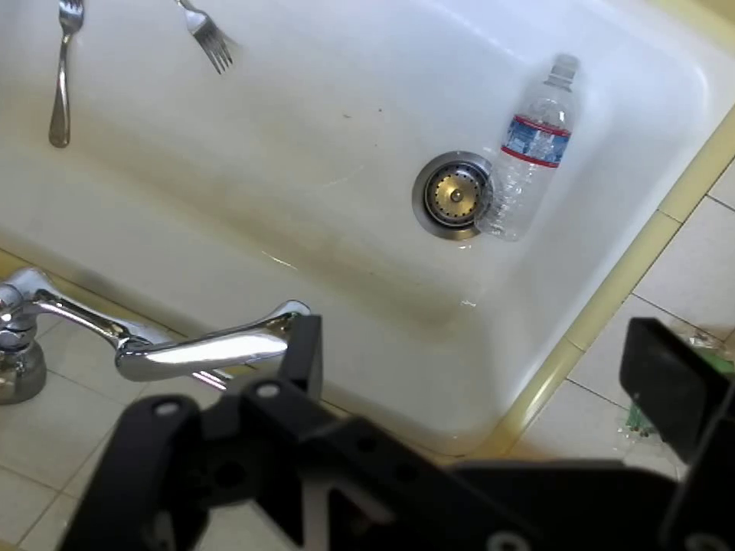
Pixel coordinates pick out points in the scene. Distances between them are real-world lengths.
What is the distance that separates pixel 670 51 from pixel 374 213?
1.188ft

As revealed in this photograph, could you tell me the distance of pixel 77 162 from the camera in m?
0.72

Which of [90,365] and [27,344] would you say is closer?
[27,344]

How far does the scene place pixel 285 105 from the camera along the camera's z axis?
680mm

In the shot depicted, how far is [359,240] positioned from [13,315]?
16.52 inches

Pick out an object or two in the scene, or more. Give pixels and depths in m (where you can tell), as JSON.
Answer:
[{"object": "nozzle", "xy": [207, 351], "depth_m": 0.387}, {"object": "white sink", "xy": [298, 145], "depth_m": 0.698}, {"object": "clear bottle", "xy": [536, 141]}]

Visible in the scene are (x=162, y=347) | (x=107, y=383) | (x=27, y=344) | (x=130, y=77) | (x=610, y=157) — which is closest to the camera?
(x=162, y=347)

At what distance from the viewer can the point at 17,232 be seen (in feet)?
1.95

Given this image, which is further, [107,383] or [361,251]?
[361,251]

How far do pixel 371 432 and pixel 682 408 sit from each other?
0.08 m

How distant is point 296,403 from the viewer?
0.363 feet

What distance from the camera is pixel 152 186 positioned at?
73.0 centimetres

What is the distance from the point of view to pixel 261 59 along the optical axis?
2.172 feet

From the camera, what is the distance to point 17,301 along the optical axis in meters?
0.41

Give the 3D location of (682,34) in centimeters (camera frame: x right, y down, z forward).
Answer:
(26.7, -20.5, 47.9)

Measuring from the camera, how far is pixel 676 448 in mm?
133

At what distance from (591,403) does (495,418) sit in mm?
103

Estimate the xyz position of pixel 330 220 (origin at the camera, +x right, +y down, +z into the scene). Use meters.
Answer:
(-0.048, -0.072, 0.731)
